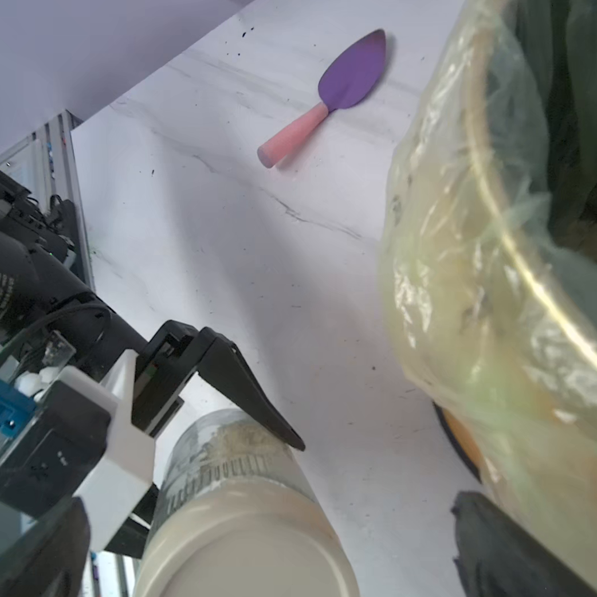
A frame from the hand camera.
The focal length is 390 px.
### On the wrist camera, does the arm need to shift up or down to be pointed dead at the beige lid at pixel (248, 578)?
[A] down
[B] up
[A] down

